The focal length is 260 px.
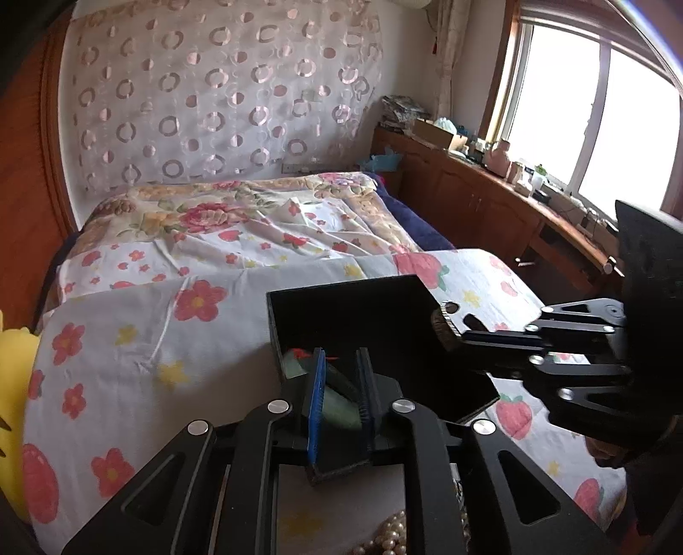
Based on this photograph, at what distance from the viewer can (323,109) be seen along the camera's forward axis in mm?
1593

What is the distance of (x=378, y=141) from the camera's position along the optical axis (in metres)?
1.877

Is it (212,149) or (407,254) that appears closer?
(407,254)

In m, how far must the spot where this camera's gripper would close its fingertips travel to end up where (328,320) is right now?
0.078

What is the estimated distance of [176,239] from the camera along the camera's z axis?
27.56 inches

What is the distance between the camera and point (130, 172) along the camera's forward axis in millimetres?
1243

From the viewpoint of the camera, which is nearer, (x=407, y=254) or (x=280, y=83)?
(x=407, y=254)

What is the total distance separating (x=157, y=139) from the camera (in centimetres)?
121.1

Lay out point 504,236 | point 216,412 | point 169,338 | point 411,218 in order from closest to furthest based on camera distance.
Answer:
point 216,412
point 169,338
point 411,218
point 504,236

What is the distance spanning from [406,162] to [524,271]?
1191 mm

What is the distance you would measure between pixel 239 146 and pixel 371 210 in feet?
3.928

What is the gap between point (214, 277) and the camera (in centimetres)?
26.0

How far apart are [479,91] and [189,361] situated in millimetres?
2216

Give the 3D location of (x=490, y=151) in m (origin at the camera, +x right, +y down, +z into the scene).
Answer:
(0.945, -0.881, 1.300)

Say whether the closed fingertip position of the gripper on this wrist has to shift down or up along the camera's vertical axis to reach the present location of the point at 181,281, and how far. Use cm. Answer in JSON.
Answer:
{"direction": "up", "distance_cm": 4.4}

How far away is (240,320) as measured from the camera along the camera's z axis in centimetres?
22.6

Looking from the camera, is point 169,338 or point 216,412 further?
point 169,338

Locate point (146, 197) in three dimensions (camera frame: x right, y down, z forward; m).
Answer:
(-0.830, -0.396, 0.838)

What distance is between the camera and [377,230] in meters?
0.924

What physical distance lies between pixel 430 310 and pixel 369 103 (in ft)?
6.879

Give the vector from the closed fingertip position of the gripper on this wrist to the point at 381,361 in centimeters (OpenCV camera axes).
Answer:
(3.3, 2.3, 7.7)

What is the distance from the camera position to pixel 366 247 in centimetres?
80.0

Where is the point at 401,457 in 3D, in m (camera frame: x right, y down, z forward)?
(0.018, 0.049, 0.065)

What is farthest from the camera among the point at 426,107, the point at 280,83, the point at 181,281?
the point at 426,107

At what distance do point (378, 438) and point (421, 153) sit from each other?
1.854 metres

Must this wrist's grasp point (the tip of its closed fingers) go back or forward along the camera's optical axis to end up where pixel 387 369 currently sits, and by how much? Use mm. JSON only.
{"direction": "forward", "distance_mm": 72}

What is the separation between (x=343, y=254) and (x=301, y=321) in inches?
21.35
